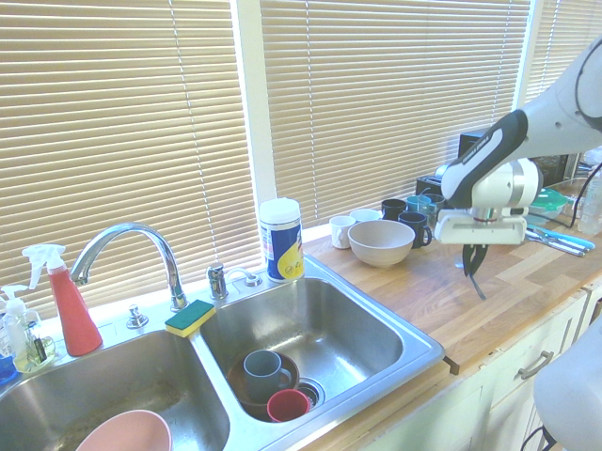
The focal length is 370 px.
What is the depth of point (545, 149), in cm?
52.8
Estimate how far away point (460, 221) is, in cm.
83.6
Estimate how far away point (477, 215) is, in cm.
80.9
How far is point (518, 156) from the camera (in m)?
0.56
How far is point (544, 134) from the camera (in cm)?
51.2
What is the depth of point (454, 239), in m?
0.86
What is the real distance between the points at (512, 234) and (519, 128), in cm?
39.0
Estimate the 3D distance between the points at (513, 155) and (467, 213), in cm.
28.2
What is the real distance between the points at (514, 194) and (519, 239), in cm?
21.7
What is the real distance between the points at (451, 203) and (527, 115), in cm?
21.9
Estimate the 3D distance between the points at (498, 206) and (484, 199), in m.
0.04
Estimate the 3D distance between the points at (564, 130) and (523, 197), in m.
0.22
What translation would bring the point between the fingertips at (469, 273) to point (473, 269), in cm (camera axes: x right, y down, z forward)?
0.0, -1.4, -1.9
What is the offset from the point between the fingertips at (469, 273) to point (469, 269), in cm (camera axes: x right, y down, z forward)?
-0.9, -1.4, -1.9
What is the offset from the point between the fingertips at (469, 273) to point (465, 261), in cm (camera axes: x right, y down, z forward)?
-1.7, -3.2, -1.1
